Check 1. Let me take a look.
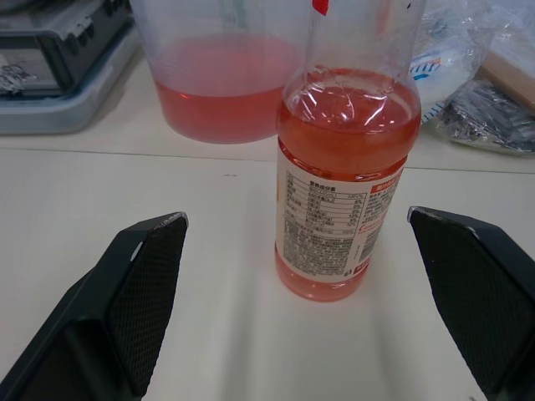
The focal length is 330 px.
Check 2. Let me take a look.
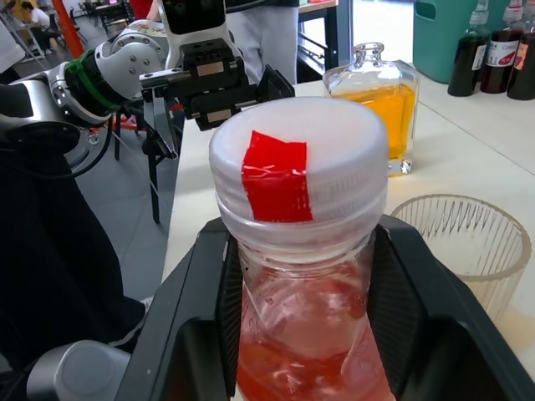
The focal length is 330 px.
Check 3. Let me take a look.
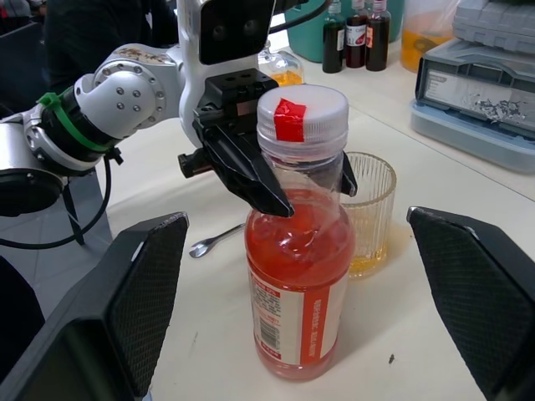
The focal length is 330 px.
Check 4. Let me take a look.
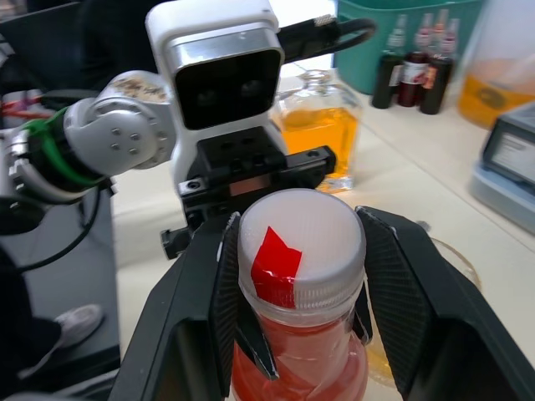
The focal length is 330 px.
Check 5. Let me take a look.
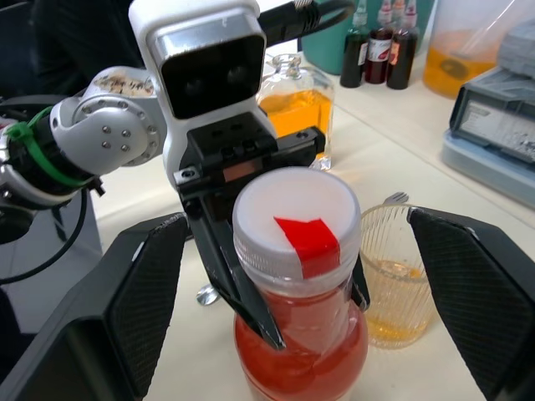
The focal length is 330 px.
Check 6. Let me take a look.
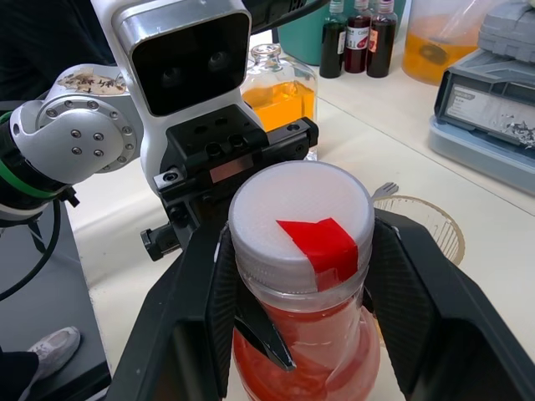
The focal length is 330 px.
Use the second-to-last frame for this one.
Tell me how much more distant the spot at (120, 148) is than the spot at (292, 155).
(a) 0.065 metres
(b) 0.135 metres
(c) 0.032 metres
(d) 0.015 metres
a
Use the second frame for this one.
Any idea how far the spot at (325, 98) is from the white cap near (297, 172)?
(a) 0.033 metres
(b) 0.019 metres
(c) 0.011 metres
a
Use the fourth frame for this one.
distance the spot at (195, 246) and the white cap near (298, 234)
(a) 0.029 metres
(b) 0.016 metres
a
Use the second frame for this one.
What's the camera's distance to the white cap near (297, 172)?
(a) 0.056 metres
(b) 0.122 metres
a
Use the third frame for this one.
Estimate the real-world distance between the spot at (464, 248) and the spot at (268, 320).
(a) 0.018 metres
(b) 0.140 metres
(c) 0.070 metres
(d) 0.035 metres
b
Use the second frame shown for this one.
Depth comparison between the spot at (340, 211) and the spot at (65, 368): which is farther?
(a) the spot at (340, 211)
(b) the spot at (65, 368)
b
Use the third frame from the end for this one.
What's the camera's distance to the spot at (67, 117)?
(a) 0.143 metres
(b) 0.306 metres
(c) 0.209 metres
c
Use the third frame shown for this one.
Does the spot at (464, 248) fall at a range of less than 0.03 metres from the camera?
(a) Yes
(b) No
b
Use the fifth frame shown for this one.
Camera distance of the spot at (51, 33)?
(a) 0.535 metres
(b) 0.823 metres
b
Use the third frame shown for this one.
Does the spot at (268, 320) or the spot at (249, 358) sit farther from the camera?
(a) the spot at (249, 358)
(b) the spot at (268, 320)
a
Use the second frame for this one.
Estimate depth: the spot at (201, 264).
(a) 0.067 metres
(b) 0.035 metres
a
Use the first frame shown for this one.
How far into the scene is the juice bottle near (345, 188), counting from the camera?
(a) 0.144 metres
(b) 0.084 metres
a
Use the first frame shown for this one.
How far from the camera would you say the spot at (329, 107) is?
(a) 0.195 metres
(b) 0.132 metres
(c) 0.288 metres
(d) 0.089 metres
b
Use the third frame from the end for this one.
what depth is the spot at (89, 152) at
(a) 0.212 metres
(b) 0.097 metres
a
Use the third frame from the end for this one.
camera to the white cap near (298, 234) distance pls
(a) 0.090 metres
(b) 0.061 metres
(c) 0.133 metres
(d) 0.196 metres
a
